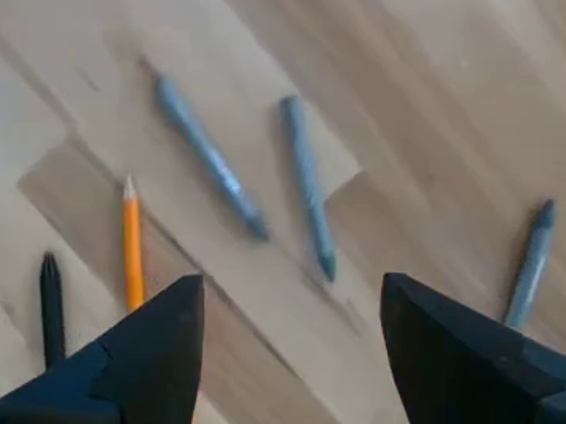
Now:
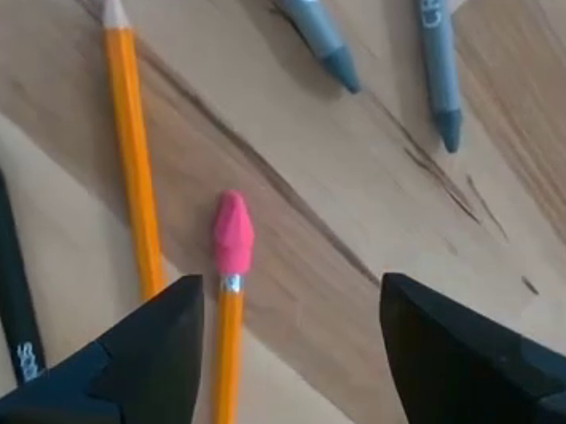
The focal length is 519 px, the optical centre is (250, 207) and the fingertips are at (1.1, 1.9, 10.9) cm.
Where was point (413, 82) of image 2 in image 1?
[306, 239]
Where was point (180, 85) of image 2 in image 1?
[166, 233]
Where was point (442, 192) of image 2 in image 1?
[330, 308]
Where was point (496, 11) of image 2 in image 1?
[355, 198]
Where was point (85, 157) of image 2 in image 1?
[108, 269]
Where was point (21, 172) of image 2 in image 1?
[71, 276]
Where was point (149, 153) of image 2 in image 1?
[141, 267]
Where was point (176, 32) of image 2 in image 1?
[164, 204]
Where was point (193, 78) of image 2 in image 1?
[173, 230]
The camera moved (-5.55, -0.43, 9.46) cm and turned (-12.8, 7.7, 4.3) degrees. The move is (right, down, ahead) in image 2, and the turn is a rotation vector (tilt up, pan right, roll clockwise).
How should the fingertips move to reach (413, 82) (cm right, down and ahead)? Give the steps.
Match in image 1: (306, 239)
Lens distortion: small
Corrected for the turn = (306, 239) rotated by (12.8, -7.7, -4.3) degrees = (234, 121)
Disparity in x = 234 − 413 = -179 px
Pixels from centre = 234 − 250 = -16 px
Depth = (focal length × move right − pixels from centre × move ahead) / disparity = (519 × (-5.55) − (-16) × 9.46) / (-179) = (-2880.45 − (-151.36)) / (-179) = -2729.09 / (-179) = 15.2 cm
Right of the camera = (x − centre x) × depth / focal length = (413 − 250) × 15.2 / 519 = 4.8 cm
Down from the camera = (y − centre y) × depth / focal length = (82 − 207) × 15.2 / 519 = -3.7 cm
From the fingertips = (right, down, depth) − fingertips = (4.8, -3.7, 15.2) − (1.1, 1.9, 10.9) = (3.7, -5.6, 4.3) cm
Would closing now pinch that exact spot? no
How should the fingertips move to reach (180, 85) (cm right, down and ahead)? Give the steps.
Match in image 1: (166, 233)
Lens distortion: small
Corrected for the turn = (166, 233) rotated by (12.8, -7.7, -4.3) degrees = (88, 124)
Disparity in x = 88 − 180 = -92 px
Pixels from centre = 88 − 250 = -162 px
Depth = (focal length × move right − pixels from centre × move ahead) / disparity = (519 × (-5.55) − (-162) × 9.46) / (-92) = (-2880.45 − (-1532.52)) / (-92) = -1347.93 / (-92) = 14.7 cm
Right of the camera = (x − centre x) × depth / focal length = (180 − 250) × 14.7 / 519 = -2.0 cm
Down from the camera = (y − centre y) × depth / focal length = (85 − 207) × 14.7 / 519 = -3.5 cm
From the fingertips = (right, down, depth) − fingertips = (-2.0, -3.5, 14.7) − (1.1, 1.9, 10.9) = (-3.1, -5.4, 3.8) cm
Would closing now pinch that exact spot? no
